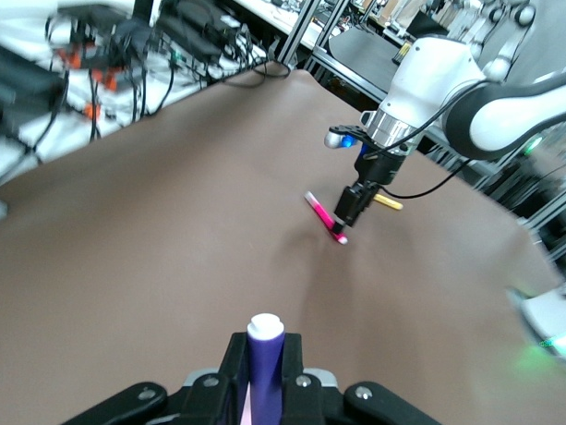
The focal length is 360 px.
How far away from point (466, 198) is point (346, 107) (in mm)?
559

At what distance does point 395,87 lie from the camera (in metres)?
0.532

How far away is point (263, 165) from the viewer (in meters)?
0.771

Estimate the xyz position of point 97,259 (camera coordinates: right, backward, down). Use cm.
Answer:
(-22.3, -42.9, 5.6)

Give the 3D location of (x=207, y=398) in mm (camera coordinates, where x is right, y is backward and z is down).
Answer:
(-23, -107, 57)

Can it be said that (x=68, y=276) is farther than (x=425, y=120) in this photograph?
No

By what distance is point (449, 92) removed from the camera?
0.497 m

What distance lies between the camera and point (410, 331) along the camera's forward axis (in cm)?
60.0

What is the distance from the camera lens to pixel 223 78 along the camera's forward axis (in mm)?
1006

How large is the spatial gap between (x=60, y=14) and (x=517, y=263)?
4.388 ft

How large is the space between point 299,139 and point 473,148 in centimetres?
52.9

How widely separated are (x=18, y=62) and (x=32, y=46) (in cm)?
19.3

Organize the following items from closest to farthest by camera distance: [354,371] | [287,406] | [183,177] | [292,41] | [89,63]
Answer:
[287,406], [354,371], [183,177], [89,63], [292,41]

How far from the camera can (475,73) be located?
487 mm

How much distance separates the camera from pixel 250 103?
0.981m

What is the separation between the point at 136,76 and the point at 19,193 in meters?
0.401

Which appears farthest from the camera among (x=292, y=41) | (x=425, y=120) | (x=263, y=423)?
(x=292, y=41)

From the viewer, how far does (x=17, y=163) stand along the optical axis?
18.71 inches

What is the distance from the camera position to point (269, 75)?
1.217m

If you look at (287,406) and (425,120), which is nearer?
(287,406)

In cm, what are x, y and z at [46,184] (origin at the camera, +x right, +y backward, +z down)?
(-31.3, -47.4, -3.7)

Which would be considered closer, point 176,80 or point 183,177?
point 183,177

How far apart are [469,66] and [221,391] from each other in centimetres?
52.5
